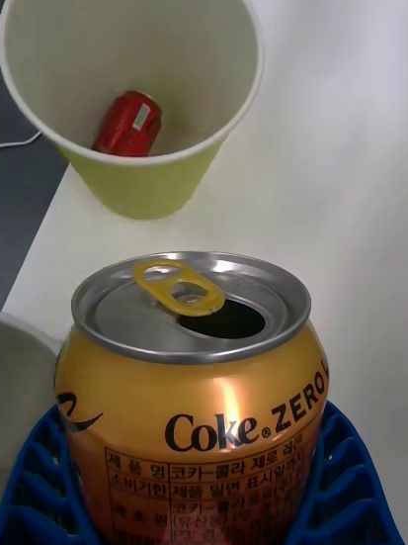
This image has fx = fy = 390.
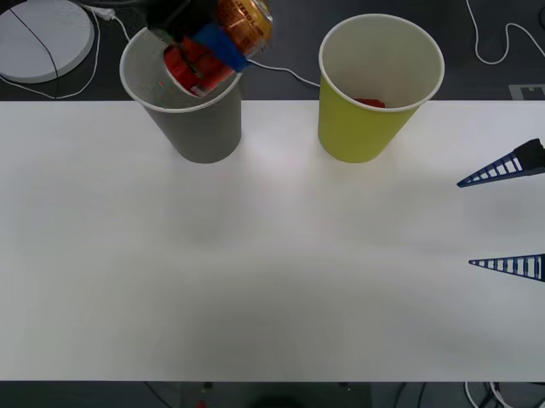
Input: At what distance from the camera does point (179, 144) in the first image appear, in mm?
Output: 535
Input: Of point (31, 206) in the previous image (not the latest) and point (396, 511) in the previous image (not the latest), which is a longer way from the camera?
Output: point (31, 206) in the previous image (not the latest)
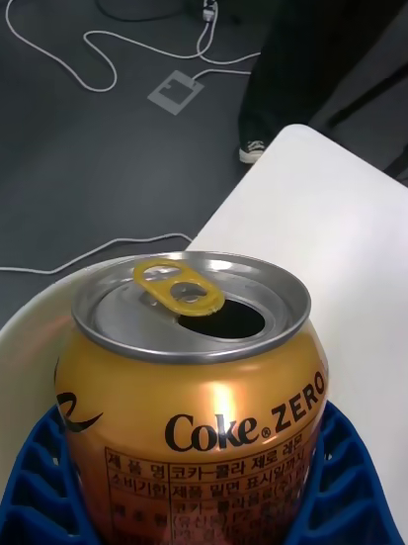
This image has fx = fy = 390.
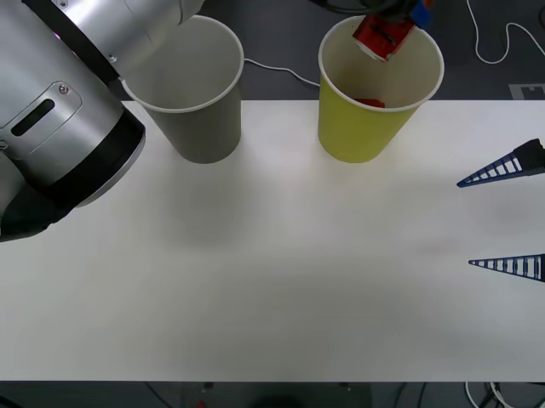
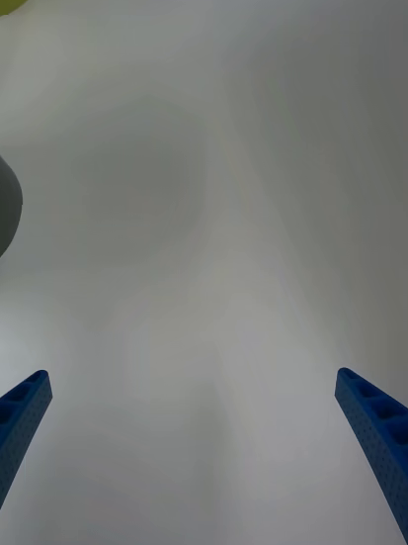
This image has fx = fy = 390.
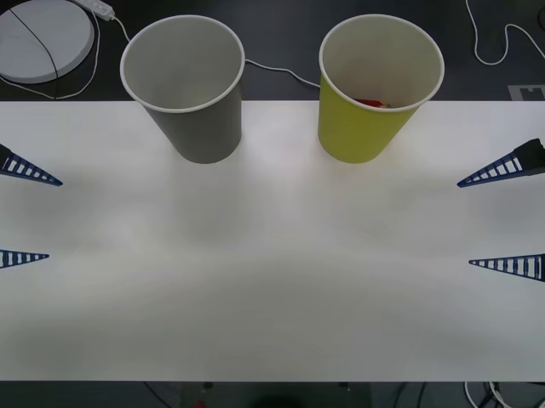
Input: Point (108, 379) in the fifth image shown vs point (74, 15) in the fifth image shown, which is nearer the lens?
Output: point (108, 379) in the fifth image shown
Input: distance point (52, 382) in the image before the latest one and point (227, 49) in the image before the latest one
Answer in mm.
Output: 390
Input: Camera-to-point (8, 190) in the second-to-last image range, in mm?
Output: 370
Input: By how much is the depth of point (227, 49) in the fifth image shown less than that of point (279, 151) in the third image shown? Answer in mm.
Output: 200
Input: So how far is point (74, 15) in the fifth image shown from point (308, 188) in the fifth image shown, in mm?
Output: 351
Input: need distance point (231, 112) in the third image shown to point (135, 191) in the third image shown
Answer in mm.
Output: 601
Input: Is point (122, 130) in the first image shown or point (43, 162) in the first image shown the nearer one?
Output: point (122, 130) in the first image shown
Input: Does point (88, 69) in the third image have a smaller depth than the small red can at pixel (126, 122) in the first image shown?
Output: no
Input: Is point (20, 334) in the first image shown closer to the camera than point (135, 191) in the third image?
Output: yes
